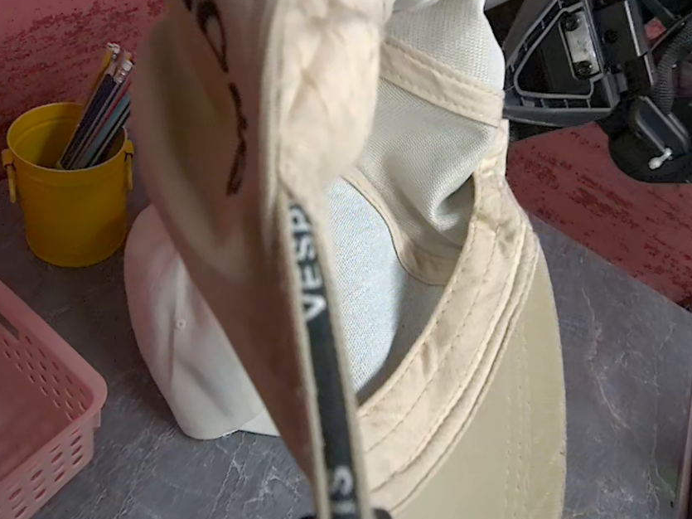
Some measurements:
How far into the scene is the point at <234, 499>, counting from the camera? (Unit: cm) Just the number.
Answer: 45.1
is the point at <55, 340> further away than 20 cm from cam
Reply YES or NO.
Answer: YES
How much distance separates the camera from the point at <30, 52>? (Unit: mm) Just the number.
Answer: 555
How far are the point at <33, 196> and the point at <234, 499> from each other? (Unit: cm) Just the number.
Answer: 29.2
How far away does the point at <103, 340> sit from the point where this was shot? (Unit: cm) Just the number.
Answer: 50.3
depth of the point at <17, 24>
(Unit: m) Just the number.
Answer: 0.527
